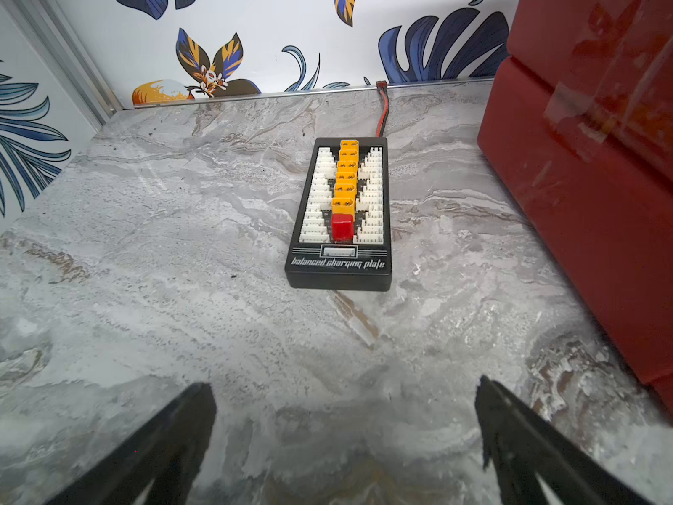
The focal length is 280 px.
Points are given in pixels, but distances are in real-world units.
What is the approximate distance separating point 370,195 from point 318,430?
0.480 feet

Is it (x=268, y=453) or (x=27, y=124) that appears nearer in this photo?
(x=268, y=453)

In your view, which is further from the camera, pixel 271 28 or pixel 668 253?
pixel 271 28

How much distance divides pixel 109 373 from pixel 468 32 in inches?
19.17

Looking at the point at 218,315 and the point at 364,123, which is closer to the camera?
the point at 218,315

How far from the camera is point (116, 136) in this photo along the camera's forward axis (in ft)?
1.071

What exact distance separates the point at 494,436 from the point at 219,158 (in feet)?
0.960

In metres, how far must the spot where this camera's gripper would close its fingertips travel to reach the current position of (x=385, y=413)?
0.057

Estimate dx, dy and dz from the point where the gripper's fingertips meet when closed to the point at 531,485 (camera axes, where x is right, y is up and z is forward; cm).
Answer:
(5.1, -1.5, -1.8)

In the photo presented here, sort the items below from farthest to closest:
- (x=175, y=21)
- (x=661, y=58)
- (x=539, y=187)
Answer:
(x=175, y=21)
(x=539, y=187)
(x=661, y=58)

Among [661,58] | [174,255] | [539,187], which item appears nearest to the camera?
[661,58]

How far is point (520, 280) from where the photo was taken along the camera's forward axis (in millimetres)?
178

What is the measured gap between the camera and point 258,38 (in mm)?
361

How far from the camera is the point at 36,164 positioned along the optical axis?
32.4cm

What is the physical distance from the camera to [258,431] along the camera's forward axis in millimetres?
143

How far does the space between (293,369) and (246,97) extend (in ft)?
1.085

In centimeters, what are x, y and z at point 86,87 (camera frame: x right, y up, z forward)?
(-31.5, 19.6, 35.9)

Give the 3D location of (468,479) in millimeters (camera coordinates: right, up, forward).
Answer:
(58, -92, 125)

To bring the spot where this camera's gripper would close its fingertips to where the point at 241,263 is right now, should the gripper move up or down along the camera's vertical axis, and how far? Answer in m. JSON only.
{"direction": "up", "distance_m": 0.039}

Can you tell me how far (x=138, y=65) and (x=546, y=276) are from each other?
0.516m

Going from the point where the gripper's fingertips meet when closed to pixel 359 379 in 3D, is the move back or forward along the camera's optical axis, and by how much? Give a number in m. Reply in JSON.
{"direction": "forward", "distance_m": 0.055}

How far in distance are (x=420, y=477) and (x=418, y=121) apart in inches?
11.35

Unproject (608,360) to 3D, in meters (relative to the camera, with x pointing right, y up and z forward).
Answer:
(0.143, -0.053, 0.146)

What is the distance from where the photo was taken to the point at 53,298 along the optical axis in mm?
200

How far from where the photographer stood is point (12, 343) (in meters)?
0.182

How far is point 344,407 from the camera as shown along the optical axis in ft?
0.477

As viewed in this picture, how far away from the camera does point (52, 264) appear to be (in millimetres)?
217
